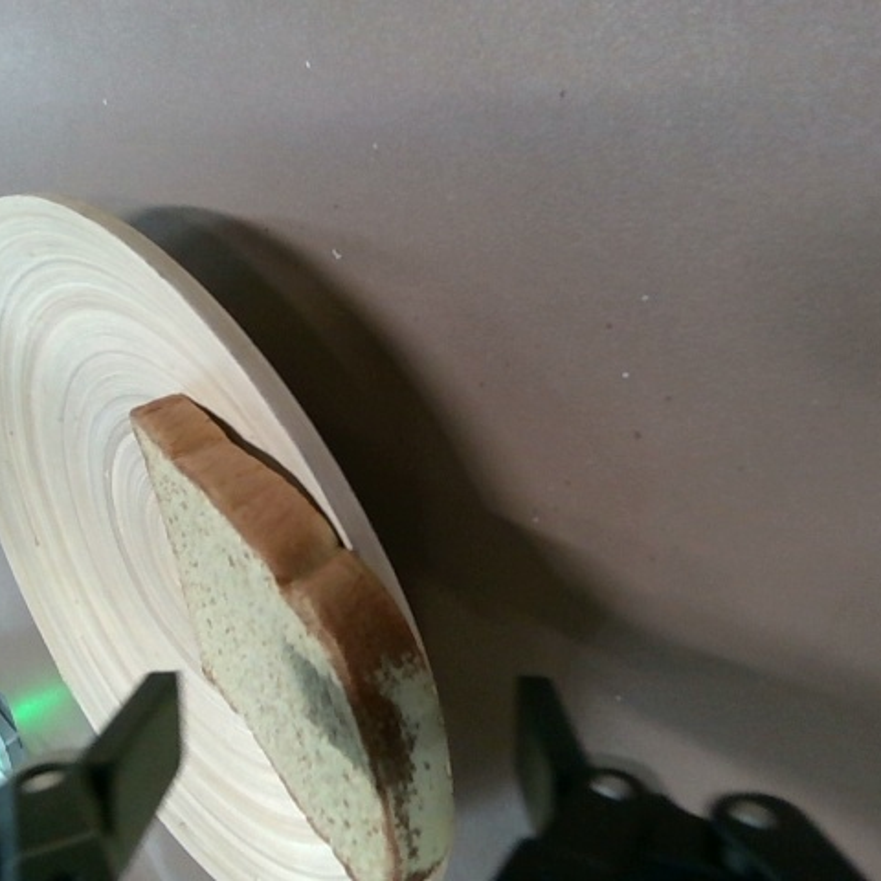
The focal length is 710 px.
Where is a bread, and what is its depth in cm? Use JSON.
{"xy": [311, 650], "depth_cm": 15.3}
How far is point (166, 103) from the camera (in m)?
0.216
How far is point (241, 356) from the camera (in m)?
0.176
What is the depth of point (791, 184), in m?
0.114
